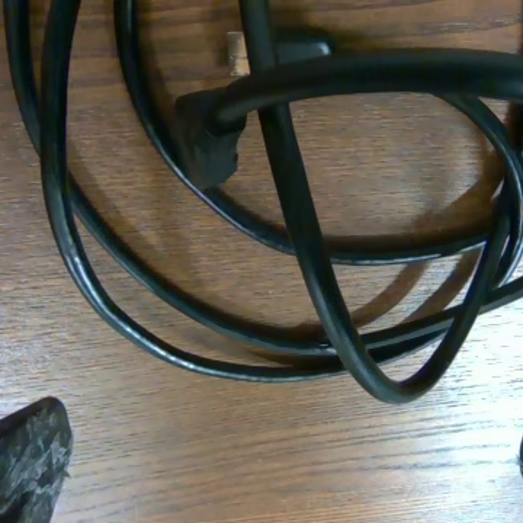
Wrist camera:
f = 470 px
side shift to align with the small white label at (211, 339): No small white label visible.
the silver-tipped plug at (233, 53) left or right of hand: Left.
